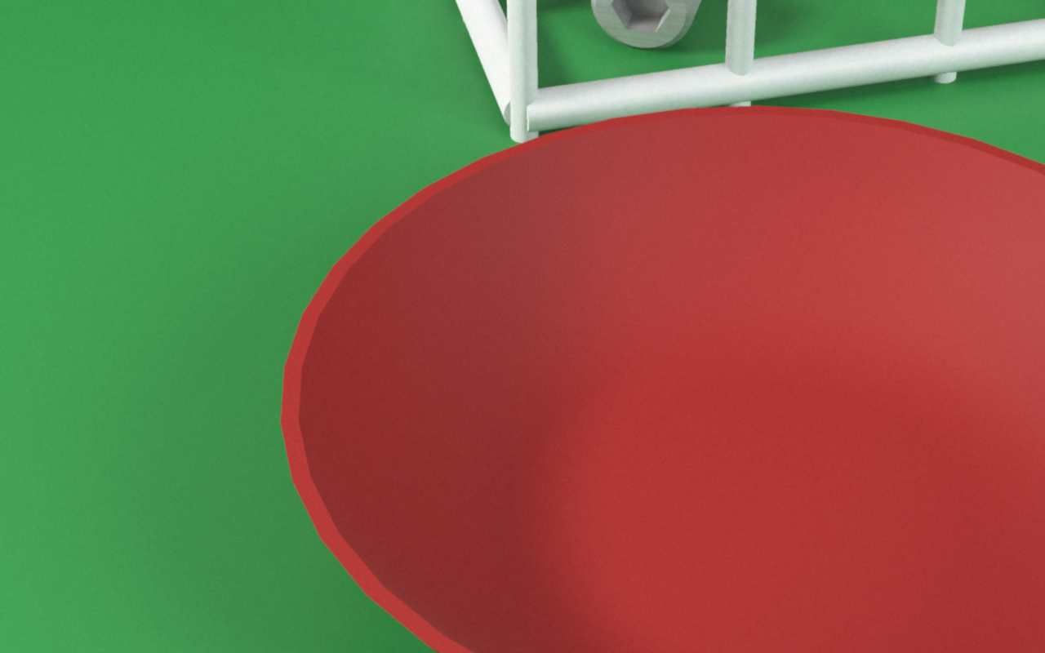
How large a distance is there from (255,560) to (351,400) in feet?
0.111

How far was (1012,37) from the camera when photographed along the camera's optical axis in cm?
50.1

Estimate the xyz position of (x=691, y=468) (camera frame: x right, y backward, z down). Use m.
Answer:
(0.031, -0.396, 0.026)

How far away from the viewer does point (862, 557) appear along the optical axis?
37.8cm

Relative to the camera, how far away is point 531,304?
41.8 cm

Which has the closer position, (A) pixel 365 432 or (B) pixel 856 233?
(A) pixel 365 432

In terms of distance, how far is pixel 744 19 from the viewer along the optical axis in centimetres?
48.1

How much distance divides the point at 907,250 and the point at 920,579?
7.7 cm

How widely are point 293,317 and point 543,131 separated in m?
0.084

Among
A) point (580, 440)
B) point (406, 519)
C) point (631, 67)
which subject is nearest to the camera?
point (406, 519)

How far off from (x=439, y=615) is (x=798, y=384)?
101mm

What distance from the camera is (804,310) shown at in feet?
1.394

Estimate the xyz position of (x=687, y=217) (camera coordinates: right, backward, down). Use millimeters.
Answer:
(33, -430, -21)

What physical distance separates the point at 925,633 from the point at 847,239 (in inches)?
3.67

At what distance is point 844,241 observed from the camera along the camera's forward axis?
427 mm

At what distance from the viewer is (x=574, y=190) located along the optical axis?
426mm

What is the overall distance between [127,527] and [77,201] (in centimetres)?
10.6

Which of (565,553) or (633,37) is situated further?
(633,37)

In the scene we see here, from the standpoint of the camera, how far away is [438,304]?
407mm

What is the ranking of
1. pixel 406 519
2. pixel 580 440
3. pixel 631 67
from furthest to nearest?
pixel 631 67
pixel 580 440
pixel 406 519

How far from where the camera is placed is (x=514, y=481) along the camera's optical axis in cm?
39.4

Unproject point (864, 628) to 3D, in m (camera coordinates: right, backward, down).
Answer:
(0.057, -0.365, 0.051)

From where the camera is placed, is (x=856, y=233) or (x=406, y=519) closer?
(x=406, y=519)
